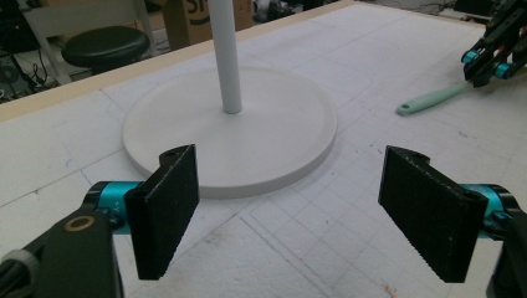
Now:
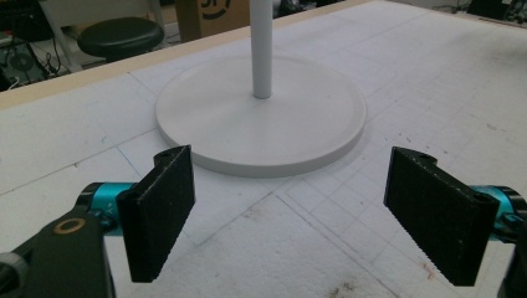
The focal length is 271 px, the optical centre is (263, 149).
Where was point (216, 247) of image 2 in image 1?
[174, 277]
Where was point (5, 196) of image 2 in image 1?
out of view
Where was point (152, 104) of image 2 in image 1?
[121, 123]
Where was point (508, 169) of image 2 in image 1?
[477, 179]
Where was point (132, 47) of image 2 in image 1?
[117, 57]
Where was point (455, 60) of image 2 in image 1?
[431, 64]
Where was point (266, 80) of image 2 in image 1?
[235, 95]
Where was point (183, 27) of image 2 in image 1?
[171, 34]
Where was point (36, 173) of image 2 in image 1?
out of view
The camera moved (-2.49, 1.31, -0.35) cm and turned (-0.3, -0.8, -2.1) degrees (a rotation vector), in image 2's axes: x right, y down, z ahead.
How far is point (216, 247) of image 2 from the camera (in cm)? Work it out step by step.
In image 1: (174, 277)
Lens distortion: small
Without the rotation = (174, 277) rotated by (0.3, 0.8, 2.1) degrees = (174, 271)
Parallax in x = 174 − 216 = -42 px
Pixels from centre = 174 − 263 = -89 px
Depth = (focal length × move right − pixels from centre × move ahead) / parallax = (271 × (-2.49) − (-89) × (-0.35)) / (-42) = (-674.79 − 31.15) / (-42) = -705.94 / (-42) = 16.8 cm
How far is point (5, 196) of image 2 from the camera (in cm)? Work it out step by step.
In image 1: out of view, so can't triangulate
Depth ≈ 19.1 cm
